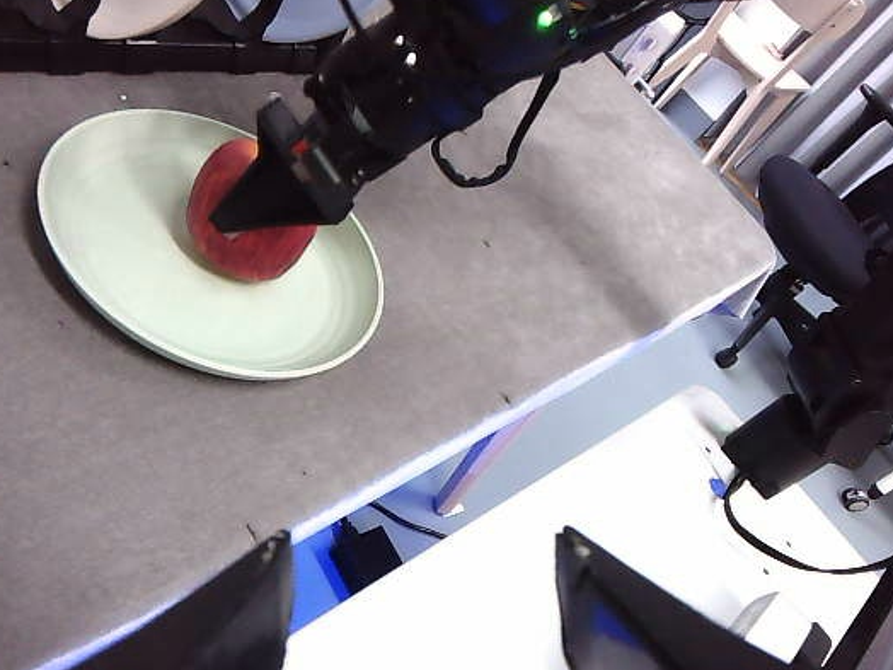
What lateral offset do the fingertips have to make up to be aligned with the plate at column 115, row 179?
A: right by 18.0 cm B: left by 18.0 cm
B
Is moving up or moving down in the wrist cam view what aims the gripper at the plate at column 115, row 179?
A: down B: up
B
How far does the hand have to reach forward to get level with the red apple?
A: 51.8 cm B: 20.5 cm C: 32.6 cm D: 82.3 cm
C
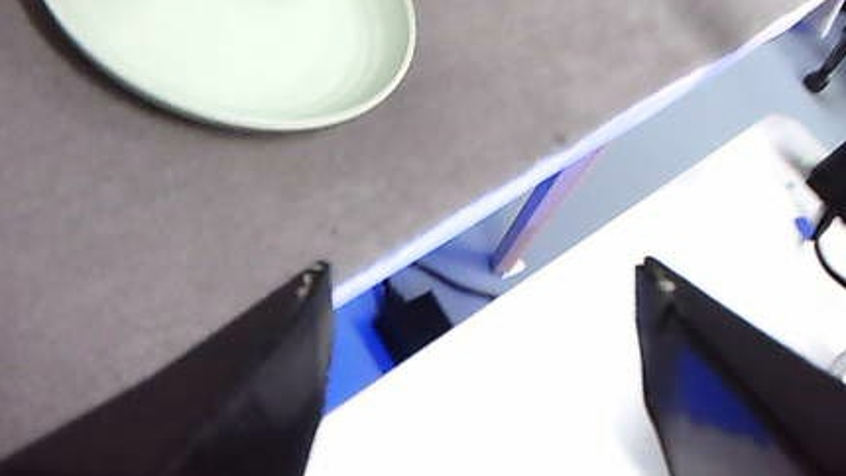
What lateral offset do the fingertips have to make up to be aligned with the pale green plate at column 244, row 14?
A: right by 12.8 cm B: left by 12.8 cm
B
How far does the hand have to reach forward to get level with the pale green plate?
A: 35.5 cm B: 72.7 cm
A
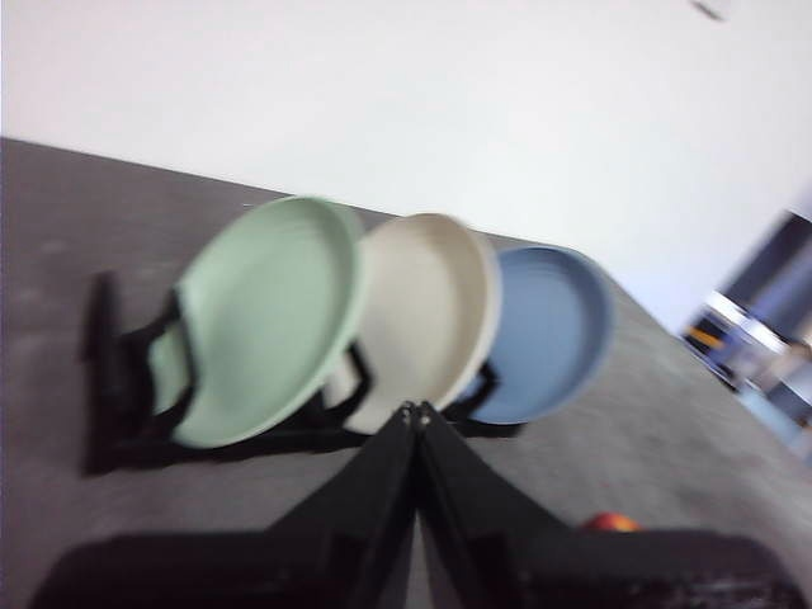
What lateral offset do the fingertips have to make up to be aligned with the green plate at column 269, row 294?
A: left by 11.6 cm B: right by 11.6 cm
A
How far does the hand have to reach forward to get level with the green plate?
A: 32.3 cm B: 146.6 cm C: 88.5 cm D: 53.5 cm
A
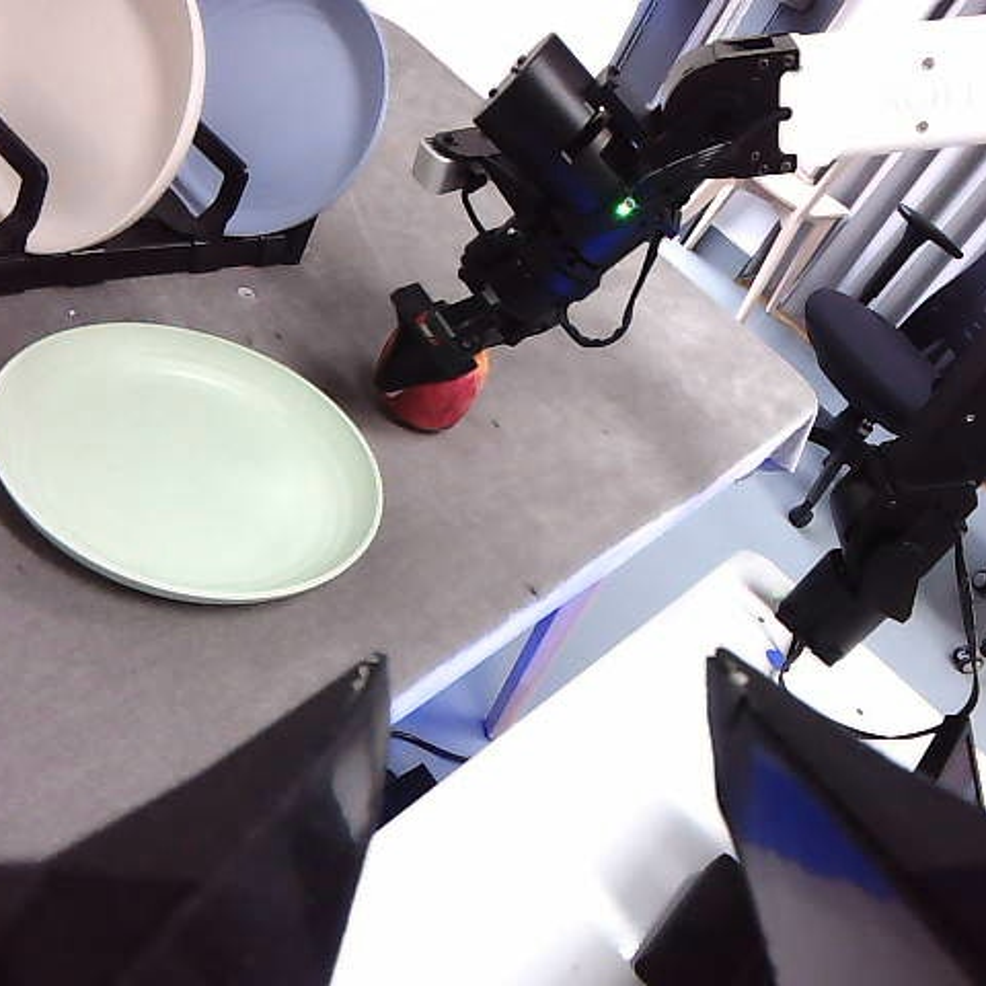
What lateral offset do the fingertips have to make up to be aligned with the plate at column 161, row 450?
A: left by 20.9 cm B: right by 20.9 cm
A
How far does the hand have to reach forward to get level with the plate at column 161, row 450?
A: 25.4 cm B: 80.4 cm C: 37.3 cm D: 54.7 cm
C
